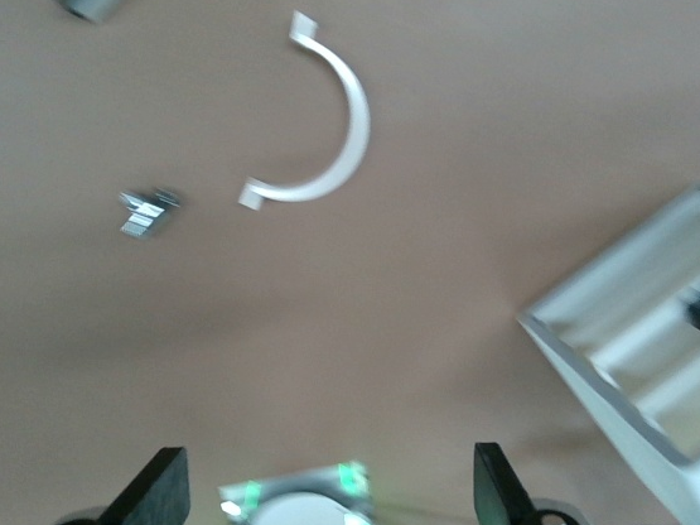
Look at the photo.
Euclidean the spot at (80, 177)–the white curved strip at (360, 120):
291 millimetres
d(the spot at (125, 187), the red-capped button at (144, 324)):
Not visible
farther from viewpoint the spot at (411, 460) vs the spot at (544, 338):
The spot at (411, 460)
